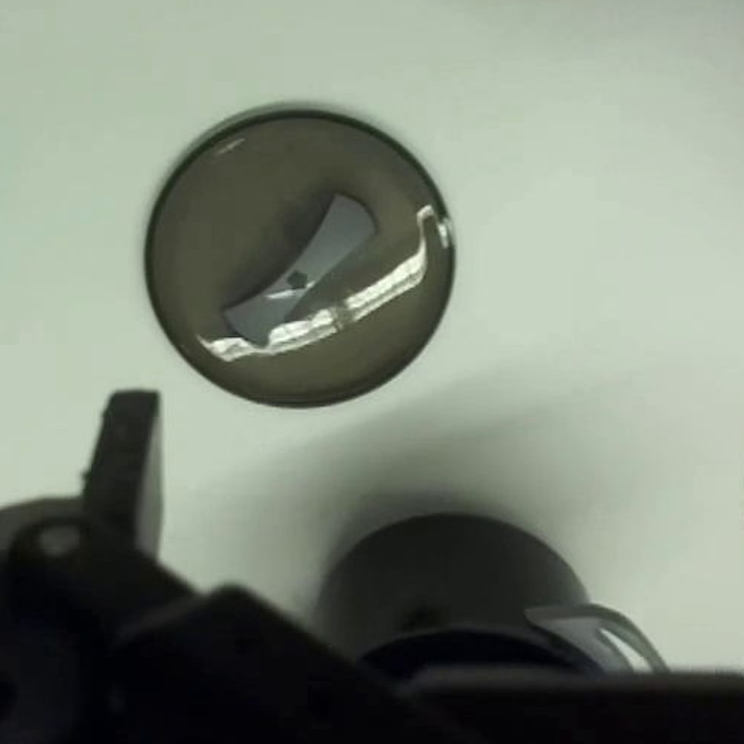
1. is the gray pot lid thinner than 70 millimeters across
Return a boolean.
False
